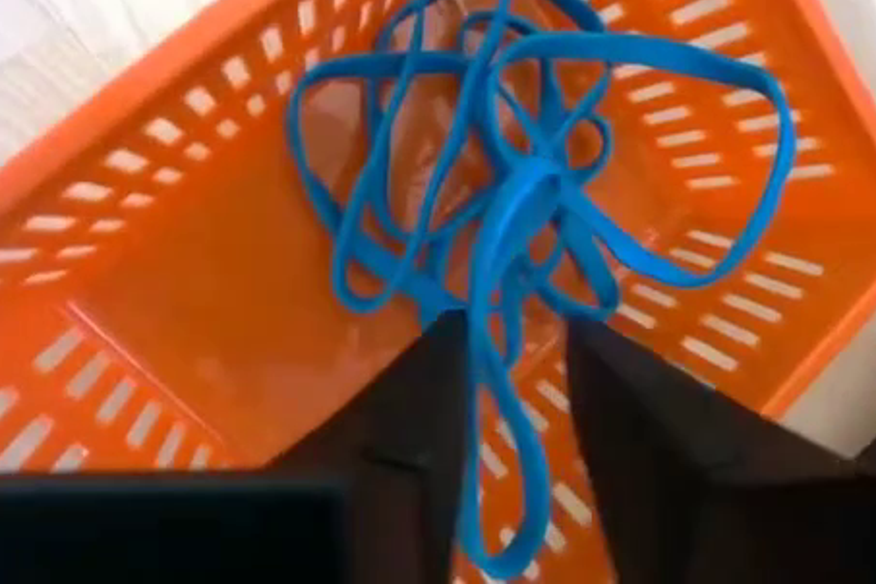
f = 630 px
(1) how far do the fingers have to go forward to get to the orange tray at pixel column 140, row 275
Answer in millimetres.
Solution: Close to 26 mm.
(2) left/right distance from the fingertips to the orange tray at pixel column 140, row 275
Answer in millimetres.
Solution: 80 mm left.
